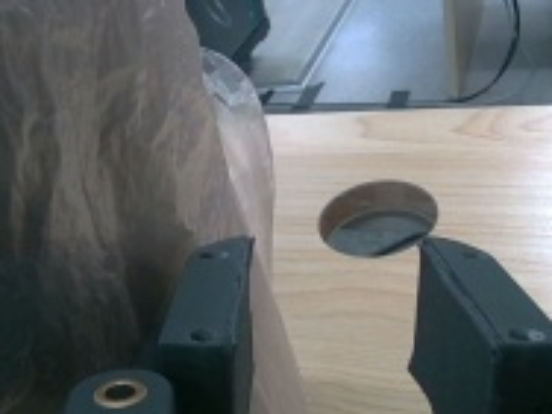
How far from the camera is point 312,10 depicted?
2217 millimetres

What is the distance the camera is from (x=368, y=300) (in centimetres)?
23.2

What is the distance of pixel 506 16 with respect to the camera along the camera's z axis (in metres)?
1.84

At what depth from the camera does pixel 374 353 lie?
21.1cm

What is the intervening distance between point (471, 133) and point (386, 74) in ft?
4.86

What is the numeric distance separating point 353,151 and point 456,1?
4.375 feet

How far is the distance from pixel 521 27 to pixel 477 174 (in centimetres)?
167.7

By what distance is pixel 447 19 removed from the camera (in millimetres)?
1495

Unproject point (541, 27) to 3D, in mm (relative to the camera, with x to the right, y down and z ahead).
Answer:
(718, -481, 1746)

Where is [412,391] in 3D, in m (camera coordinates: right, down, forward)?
(0.043, 0.058, 0.196)

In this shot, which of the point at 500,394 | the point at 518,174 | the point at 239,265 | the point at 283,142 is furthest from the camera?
the point at 283,142

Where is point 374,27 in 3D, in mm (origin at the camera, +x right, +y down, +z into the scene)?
(301, -543, 1983)

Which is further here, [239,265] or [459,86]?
[459,86]

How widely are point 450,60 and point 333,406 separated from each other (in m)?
1.46

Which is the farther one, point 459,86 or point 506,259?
point 459,86

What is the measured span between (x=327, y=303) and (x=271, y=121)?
0.482 feet

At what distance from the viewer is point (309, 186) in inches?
11.70

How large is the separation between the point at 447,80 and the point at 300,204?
4.548ft

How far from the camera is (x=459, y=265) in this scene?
0.304 feet

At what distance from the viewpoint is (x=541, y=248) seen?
232mm

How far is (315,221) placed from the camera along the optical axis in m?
0.28

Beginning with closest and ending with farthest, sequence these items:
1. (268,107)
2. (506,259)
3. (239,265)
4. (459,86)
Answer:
(239,265) → (506,259) → (459,86) → (268,107)

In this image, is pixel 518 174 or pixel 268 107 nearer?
pixel 518 174
